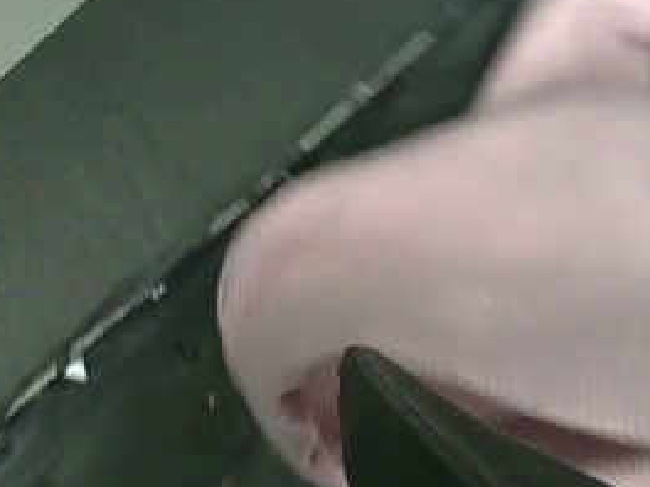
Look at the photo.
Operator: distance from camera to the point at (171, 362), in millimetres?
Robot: Roughly 208 mm from the viewpoint.
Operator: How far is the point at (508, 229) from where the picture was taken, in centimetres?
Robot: Its depth is about 18.1 cm.
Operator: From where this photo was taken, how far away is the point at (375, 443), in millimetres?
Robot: It's roughly 128 mm from the lens.
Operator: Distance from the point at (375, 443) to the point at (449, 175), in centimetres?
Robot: Roughly 7.0 cm.
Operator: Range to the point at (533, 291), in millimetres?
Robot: Looks like 177 mm.
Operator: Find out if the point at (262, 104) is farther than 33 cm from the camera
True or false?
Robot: False.
